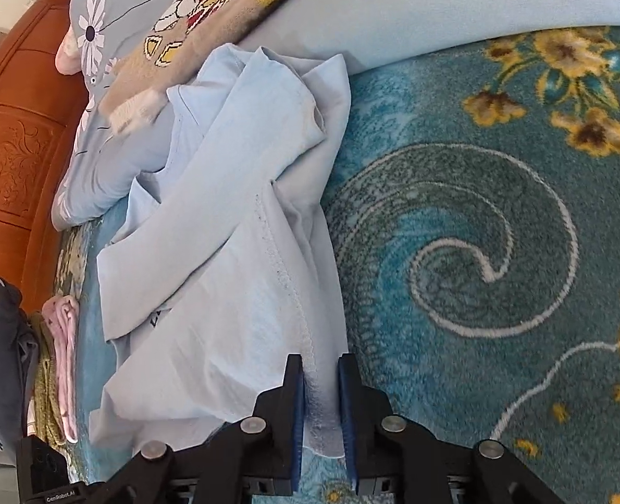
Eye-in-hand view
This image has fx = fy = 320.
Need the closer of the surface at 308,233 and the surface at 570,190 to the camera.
surface at 570,190
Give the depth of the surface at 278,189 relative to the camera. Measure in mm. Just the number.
180
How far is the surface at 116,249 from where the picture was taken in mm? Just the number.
347
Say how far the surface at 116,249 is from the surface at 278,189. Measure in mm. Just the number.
281
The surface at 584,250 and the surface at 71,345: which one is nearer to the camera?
surface at 584,250
